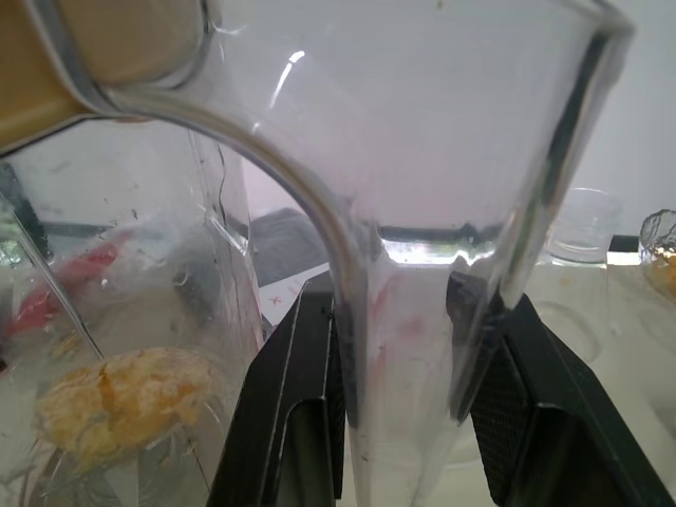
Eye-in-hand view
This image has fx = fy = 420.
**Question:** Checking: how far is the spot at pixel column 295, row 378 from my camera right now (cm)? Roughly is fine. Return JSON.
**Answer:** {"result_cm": 6}

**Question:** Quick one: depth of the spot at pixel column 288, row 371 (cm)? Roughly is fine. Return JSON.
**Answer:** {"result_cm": 6}

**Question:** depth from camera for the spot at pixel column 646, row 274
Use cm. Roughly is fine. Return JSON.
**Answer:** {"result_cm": 42}

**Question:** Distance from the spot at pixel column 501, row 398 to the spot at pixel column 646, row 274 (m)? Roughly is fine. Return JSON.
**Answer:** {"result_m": 0.46}

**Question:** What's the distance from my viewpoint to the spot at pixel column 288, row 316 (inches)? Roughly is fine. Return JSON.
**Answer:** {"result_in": 3}

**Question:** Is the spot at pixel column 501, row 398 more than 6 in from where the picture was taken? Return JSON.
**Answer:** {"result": false}

